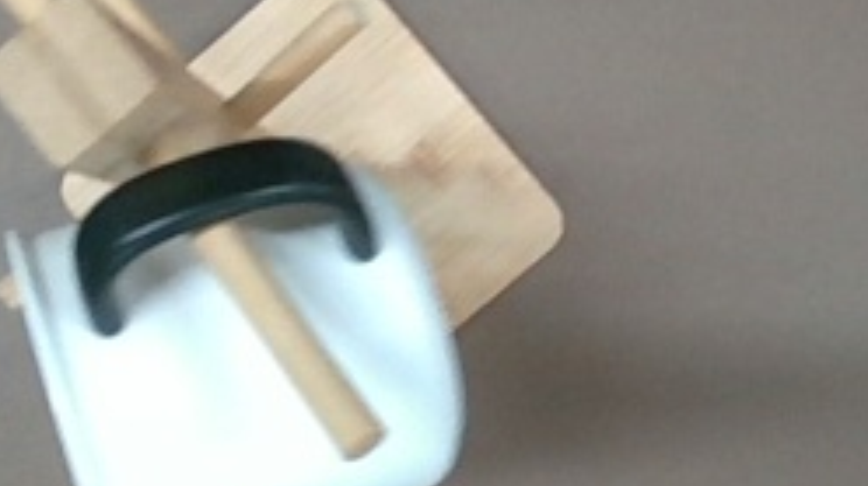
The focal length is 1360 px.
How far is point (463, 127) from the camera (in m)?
0.570
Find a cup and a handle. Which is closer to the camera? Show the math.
Cup: pixel (201, 459), depth ≈ 30.1 cm
Handle: pixel (232, 180), depth ≈ 26.9 cm
Compare the depths: 26.9 < 30.1
Answer: handle
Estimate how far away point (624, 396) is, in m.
0.578
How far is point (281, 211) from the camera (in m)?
0.277
